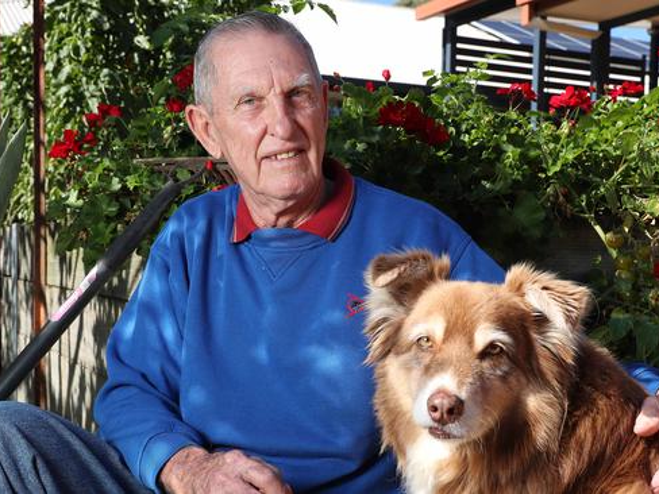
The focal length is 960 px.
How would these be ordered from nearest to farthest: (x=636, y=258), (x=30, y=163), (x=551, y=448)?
(x=551, y=448) → (x=636, y=258) → (x=30, y=163)

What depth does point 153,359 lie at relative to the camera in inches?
88.3

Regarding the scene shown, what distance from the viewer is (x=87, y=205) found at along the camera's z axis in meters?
3.99

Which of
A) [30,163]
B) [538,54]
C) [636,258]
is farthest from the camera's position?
[538,54]

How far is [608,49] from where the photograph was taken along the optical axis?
35.5 feet

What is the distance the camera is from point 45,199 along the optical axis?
464 cm

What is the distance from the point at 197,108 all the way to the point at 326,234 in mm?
560

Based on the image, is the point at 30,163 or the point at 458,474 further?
the point at 30,163

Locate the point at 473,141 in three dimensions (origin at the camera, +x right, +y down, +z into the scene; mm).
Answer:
(516, -381, 3429)

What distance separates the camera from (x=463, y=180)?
3.20m

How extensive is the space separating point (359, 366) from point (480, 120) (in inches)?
69.8

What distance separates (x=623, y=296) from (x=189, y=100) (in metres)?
2.00

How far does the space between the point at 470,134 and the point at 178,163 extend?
107 cm

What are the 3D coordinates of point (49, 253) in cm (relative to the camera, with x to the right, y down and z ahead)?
(-144, 3, 490)

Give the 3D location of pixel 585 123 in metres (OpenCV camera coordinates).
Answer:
(0.92, -0.45, 3.45)

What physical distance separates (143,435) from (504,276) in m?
0.85

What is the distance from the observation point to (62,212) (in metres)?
4.39

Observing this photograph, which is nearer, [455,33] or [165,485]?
[165,485]

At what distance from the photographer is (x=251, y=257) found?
2242mm

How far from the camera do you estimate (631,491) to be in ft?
5.52

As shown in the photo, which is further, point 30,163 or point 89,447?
point 30,163

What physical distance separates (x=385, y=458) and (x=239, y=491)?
1.24ft

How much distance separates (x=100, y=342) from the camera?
163 inches
